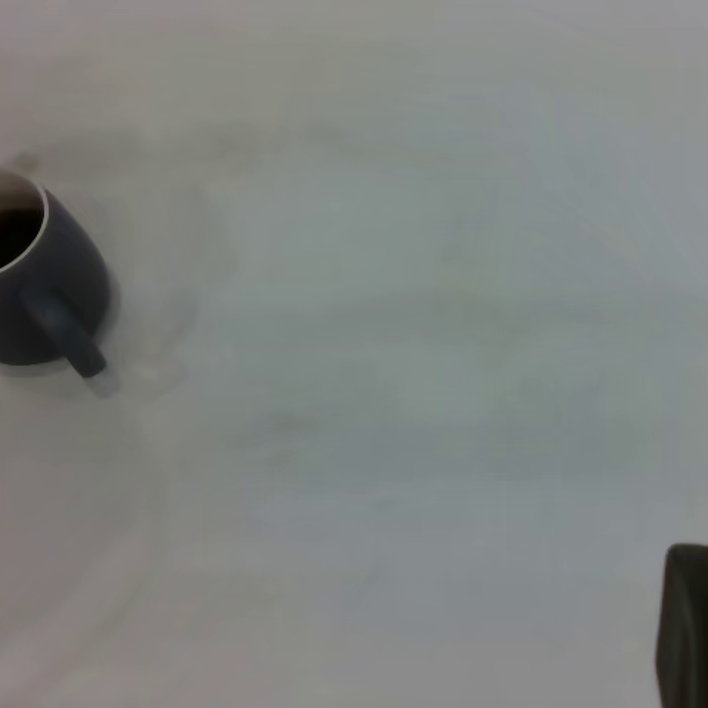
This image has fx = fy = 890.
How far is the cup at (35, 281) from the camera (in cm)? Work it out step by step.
Physical size ≈ 10.3 cm
Edges: (30, 363), (42, 187)
Apparent size = sqrt((42 - 30)^2 + (363 - 187)^2) = 176 px
Distance = focal length * physical size / apparent size = 890 * 10.3 / 176 = 52.1 cm
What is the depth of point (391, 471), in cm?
50.3
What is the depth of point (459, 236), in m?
0.580
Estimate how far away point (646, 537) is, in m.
0.483
